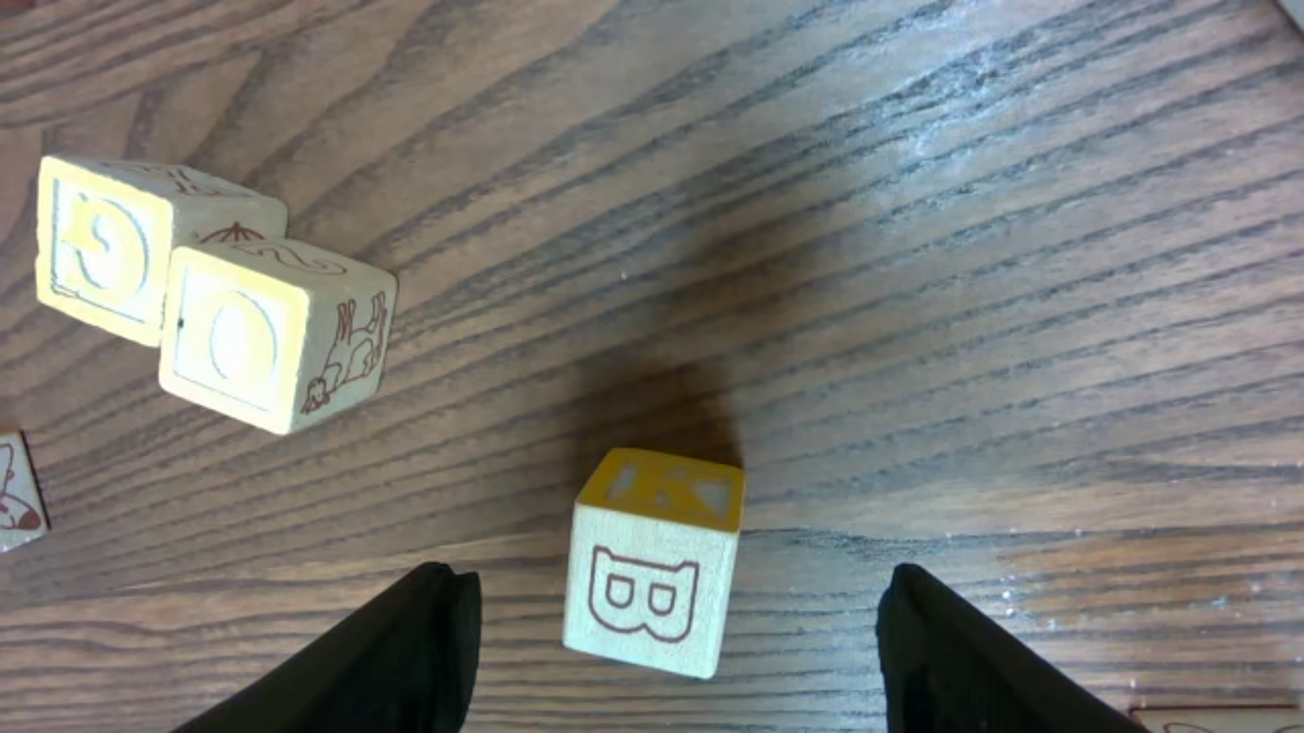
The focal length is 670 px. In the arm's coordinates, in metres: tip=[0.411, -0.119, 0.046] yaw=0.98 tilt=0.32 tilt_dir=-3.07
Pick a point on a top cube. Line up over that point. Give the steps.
Top cube: pixel (129, 210)
Going straight down, the gripper lands at: (672, 540)
Error right in the picture ~ -0.102 m
Error up in the picture ~ 0.055 m
Picture right, in the arm's axes = (cos(yaw), sin(yaw)) = (cos(0.98), sin(0.98)) = (0.557, 0.830)
Picture up, in the arm's axes = (-sin(yaw), cos(yaw)) = (-0.830, 0.557)
Move = error right * picture right + error up * picture up = -0.102 * (0.557, 0.830) + 0.055 * (-0.830, 0.557) = (-0.102, -0.054) m
Target = tip + move = (0.411, -0.119) + (-0.102, -0.054) = (0.309, -0.173) m
Distance to move = sqrt((-0.102)**2 + (-0.054)**2) = 0.115 m
Lined up already (within 0.02 m)? 0.115 >= 0.02, so no
